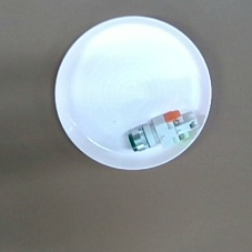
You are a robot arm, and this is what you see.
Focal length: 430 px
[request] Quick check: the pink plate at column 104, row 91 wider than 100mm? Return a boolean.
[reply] True
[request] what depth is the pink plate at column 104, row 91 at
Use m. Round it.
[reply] 0.52m.
